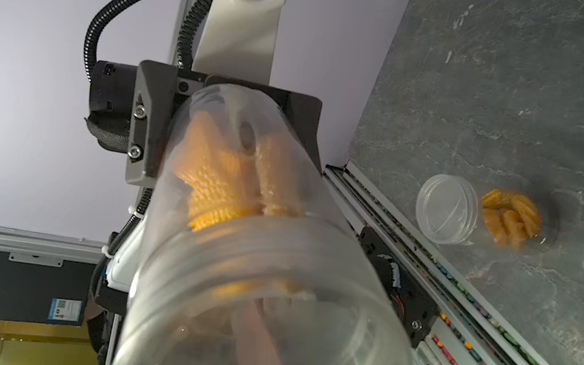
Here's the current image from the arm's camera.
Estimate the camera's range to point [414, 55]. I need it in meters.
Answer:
0.65 m.
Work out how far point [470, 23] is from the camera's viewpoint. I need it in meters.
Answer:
0.55 m.
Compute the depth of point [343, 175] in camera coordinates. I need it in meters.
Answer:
0.81 m.
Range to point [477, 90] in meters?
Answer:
0.52 m.
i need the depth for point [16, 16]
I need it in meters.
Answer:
0.54 m.
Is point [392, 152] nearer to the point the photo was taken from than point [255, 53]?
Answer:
No.
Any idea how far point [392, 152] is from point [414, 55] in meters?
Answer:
0.16 m.
